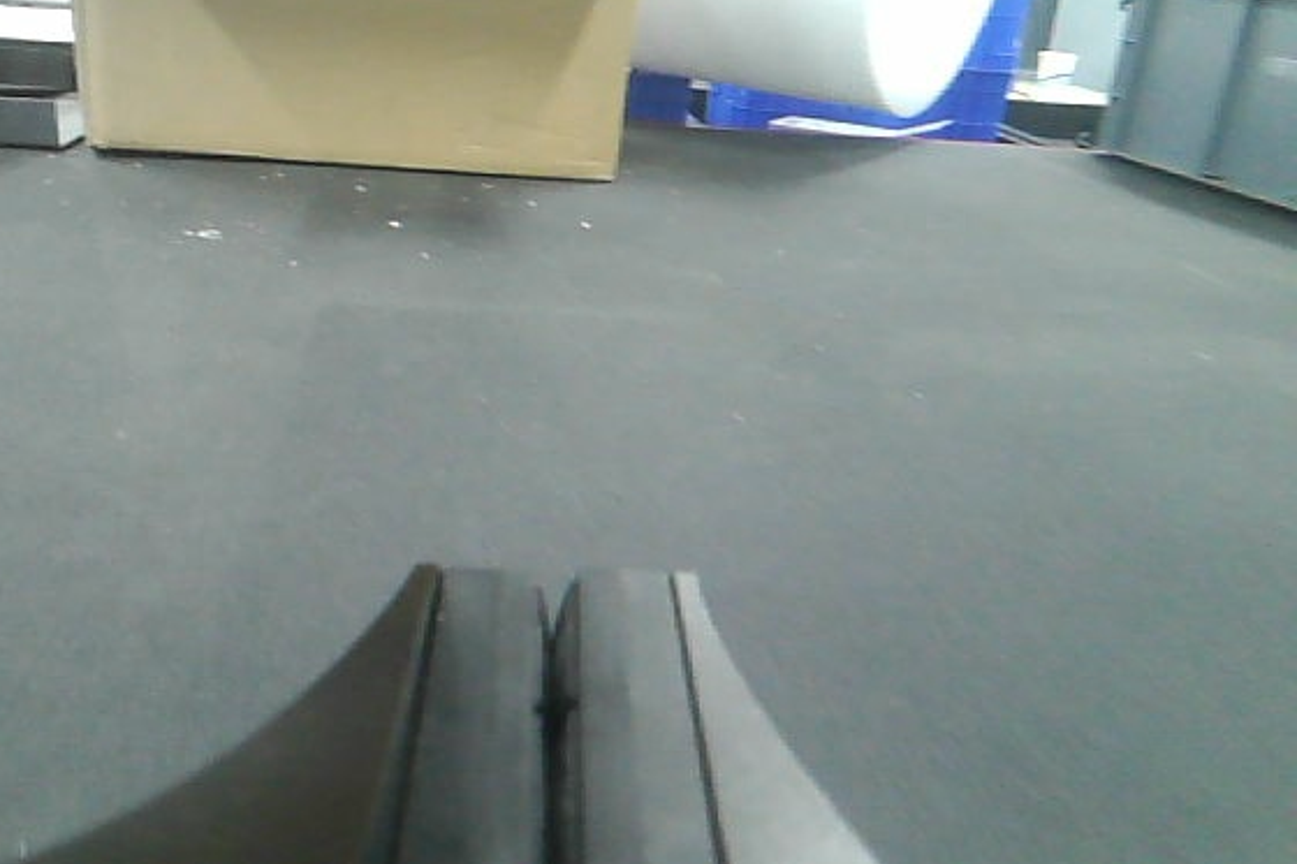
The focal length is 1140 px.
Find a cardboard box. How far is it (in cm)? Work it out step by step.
Location: (450, 35)
Edges: (79, 38), (631, 38)
Span in the image = 631 - 79 = 552 px
Physical span ≈ 43.2 cm
Distance = focal length * physical span / span in the image = 1140 * 43.2 / 552 = 89.2 cm
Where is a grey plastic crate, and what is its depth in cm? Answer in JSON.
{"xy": [1207, 82], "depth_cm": 115.1}
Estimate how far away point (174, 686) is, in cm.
32.0
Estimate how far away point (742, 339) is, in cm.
64.0
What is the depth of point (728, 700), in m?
0.094
